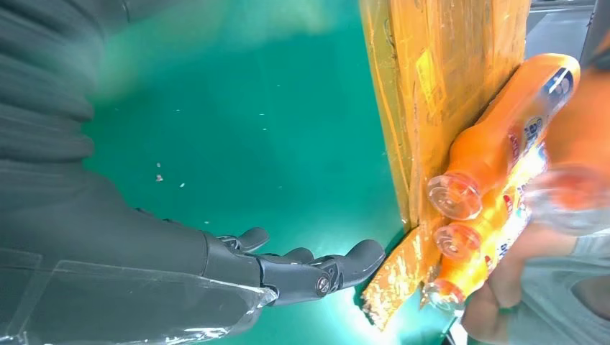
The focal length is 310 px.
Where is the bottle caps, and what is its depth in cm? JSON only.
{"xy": [455, 196], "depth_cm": 37.6}
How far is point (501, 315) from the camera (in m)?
0.714
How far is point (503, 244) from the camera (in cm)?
49.7
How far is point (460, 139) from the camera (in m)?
0.395
